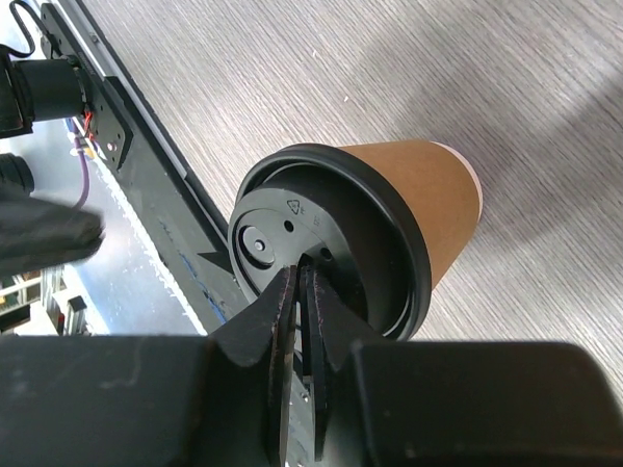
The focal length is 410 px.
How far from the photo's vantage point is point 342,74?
234 millimetres

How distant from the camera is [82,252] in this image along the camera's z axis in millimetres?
126

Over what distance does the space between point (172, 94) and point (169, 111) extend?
0.020m

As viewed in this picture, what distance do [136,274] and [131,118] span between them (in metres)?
0.227

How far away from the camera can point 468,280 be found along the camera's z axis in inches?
8.83

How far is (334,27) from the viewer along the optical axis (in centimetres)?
22.7

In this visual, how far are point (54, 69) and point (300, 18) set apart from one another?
0.322 m

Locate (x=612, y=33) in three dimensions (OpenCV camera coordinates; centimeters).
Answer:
(11.2, -7.4, 15.1)

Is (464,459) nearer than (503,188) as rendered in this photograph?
Yes

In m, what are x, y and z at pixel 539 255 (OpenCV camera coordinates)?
(0.109, 0.010, 0.195)

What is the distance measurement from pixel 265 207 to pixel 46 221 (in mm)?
68

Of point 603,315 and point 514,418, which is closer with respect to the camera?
point 514,418

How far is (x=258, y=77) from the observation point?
0.917ft

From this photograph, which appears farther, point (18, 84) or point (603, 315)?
point (18, 84)

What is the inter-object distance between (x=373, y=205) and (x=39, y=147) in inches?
28.62

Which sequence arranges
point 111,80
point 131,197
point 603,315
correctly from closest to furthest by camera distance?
point 603,315
point 111,80
point 131,197

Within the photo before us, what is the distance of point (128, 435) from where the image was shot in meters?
0.030

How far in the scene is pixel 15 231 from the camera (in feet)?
0.360

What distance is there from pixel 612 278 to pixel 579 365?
18.0 centimetres

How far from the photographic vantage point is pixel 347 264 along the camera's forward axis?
12.6 cm

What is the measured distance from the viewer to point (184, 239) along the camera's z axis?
42.3 centimetres

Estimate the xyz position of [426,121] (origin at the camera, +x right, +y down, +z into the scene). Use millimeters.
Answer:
(60, -58, 210)

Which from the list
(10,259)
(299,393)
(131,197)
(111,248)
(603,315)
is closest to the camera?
(10,259)
